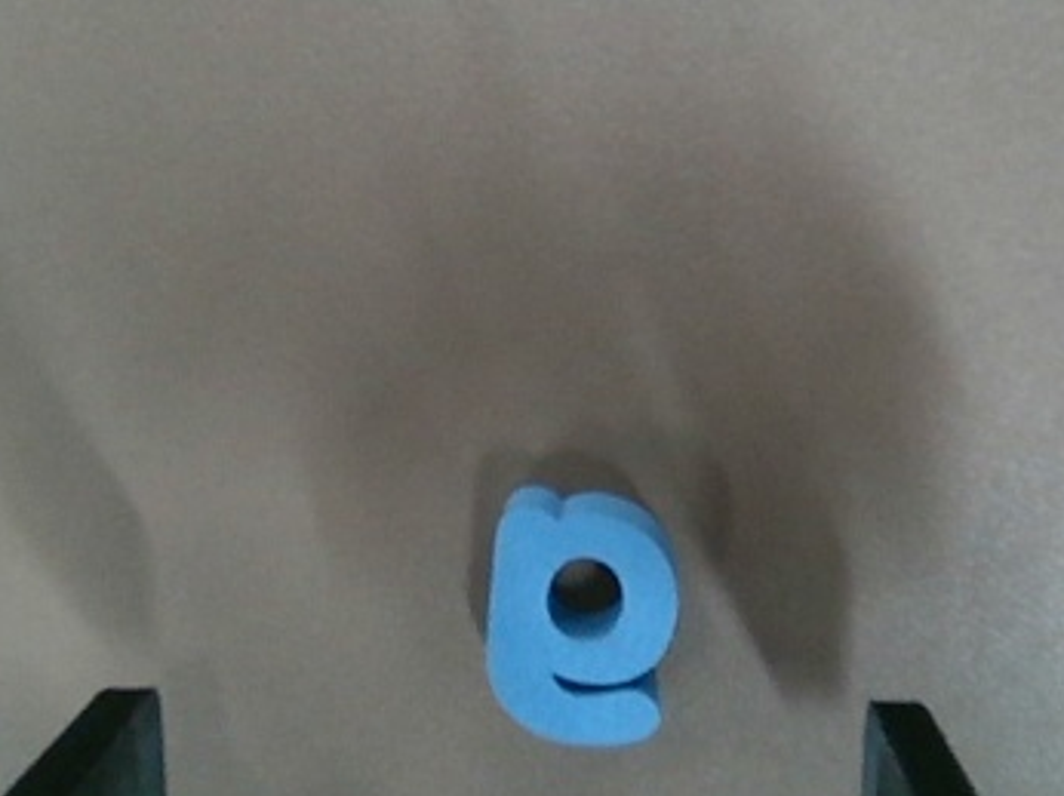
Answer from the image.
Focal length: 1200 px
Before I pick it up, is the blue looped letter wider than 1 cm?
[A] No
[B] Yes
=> B
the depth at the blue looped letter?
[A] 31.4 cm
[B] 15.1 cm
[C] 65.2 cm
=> B
